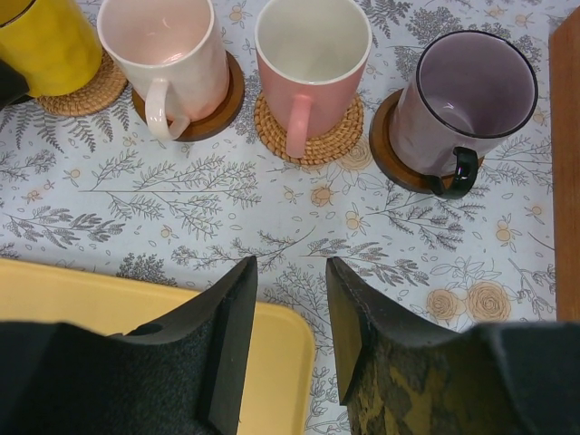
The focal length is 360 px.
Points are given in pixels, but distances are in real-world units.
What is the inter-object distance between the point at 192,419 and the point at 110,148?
33.3cm

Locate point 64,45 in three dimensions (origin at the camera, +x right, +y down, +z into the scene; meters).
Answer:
(-0.183, -0.141, 0.282)

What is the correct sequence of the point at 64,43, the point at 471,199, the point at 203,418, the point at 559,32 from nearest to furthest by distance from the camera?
the point at 203,418, the point at 64,43, the point at 471,199, the point at 559,32

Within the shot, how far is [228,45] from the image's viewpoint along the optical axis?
368 millimetres

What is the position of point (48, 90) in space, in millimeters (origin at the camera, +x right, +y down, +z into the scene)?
(-218, -117, 313)

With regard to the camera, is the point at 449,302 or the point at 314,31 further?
the point at 449,302

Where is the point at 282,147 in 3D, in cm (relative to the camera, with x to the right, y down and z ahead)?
(-1.0, -7.0, 33.5)

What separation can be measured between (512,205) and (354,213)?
5.87 inches

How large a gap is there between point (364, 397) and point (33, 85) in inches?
14.34

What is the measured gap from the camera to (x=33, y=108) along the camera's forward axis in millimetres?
348

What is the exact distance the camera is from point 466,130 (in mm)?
330

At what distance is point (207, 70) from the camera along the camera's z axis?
28.1 cm

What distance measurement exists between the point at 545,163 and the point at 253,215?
28.5 centimetres

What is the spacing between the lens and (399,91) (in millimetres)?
340

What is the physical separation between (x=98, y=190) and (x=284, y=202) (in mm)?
174

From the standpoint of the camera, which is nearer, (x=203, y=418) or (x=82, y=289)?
(x=203, y=418)

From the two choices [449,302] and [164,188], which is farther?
[164,188]

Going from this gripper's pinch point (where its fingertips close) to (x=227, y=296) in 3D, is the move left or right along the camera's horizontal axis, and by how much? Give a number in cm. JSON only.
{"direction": "left", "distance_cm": 1.7}

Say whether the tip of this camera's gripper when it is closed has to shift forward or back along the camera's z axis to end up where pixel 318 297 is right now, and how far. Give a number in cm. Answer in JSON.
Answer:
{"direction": "forward", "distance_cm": 15.8}

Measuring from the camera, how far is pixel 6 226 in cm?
31.9

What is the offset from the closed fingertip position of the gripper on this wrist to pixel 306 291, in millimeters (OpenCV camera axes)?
(12, 42, 159)

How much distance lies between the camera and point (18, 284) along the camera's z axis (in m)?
0.303

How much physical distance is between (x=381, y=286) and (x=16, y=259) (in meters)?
0.325

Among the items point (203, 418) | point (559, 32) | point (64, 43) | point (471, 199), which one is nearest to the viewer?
point (203, 418)

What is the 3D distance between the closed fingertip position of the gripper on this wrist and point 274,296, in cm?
16.5

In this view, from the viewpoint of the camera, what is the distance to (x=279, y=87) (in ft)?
0.817

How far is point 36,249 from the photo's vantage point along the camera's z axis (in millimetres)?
314
